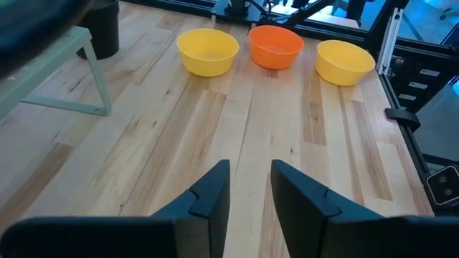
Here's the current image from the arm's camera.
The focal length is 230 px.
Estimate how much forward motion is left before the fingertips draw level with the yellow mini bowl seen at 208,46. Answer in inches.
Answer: approx. 16.8 inches
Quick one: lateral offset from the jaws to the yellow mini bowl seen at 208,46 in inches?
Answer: 2.4 inches left
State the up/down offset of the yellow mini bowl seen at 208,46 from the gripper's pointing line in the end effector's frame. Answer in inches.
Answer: 2.3 inches up
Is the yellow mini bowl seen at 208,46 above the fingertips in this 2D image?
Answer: yes
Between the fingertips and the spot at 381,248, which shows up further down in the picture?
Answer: the spot at 381,248
